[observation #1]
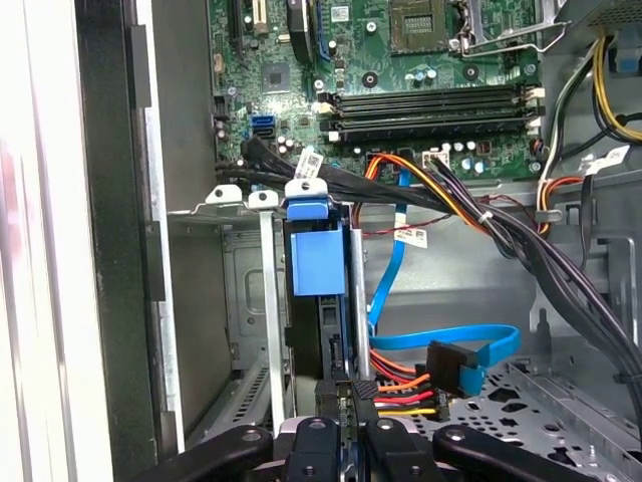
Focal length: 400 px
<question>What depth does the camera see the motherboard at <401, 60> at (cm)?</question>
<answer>29.8 cm</answer>
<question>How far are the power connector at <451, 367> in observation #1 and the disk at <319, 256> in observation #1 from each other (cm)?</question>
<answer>6.7 cm</answer>
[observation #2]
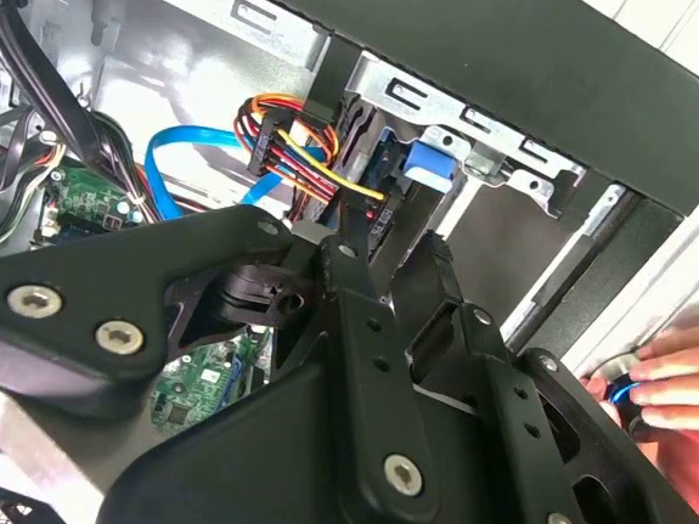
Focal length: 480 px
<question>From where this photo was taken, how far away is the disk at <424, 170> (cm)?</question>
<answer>15.9 cm</answer>
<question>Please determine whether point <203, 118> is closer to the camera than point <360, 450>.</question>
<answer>No</answer>
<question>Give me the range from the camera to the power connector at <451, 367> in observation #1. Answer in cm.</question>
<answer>12.2 cm</answer>
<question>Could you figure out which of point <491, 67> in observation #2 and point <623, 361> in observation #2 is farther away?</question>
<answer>Point <623, 361> in observation #2</answer>
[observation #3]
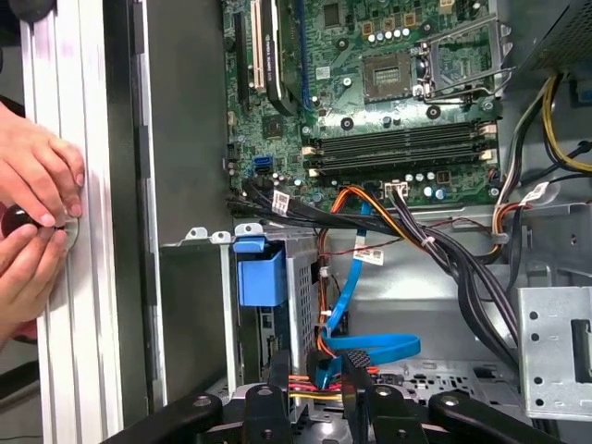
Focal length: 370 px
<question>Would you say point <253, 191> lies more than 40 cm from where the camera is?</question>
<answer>No</answer>
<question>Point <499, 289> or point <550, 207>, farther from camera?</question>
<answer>Point <499, 289></answer>
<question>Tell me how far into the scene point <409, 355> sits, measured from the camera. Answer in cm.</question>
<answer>21.6 cm</answer>
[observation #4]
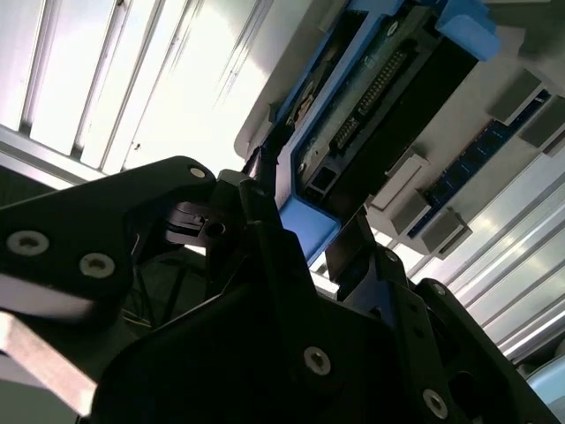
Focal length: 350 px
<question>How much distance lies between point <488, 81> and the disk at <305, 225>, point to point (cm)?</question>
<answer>20.9 cm</answer>
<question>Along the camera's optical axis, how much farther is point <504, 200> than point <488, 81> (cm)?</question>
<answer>5.8 cm</answer>
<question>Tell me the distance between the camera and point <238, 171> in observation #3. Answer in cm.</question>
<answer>36.8 cm</answer>
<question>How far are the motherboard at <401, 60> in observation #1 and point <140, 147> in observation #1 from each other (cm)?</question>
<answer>22.0 cm</answer>
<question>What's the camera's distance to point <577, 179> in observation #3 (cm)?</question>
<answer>29.4 cm</answer>
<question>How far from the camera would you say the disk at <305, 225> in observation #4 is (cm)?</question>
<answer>12.5 cm</answer>
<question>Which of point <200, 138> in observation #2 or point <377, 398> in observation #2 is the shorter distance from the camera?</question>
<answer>Point <377, 398> in observation #2</answer>
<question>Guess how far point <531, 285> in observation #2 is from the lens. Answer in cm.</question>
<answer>18.0 cm</answer>
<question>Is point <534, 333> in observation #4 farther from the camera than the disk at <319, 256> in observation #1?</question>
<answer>Yes</answer>
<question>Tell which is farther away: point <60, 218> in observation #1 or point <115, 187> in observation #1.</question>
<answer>Point <60, 218> in observation #1</answer>
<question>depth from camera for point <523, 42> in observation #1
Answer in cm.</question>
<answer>28.9 cm</answer>
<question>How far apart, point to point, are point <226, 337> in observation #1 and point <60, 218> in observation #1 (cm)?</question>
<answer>17.7 cm</answer>
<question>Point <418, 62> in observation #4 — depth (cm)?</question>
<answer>10.1 cm</answer>
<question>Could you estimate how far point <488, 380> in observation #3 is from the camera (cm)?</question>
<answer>29.9 cm</answer>
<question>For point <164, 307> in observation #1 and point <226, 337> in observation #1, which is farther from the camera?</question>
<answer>Point <226, 337> in observation #1</answer>
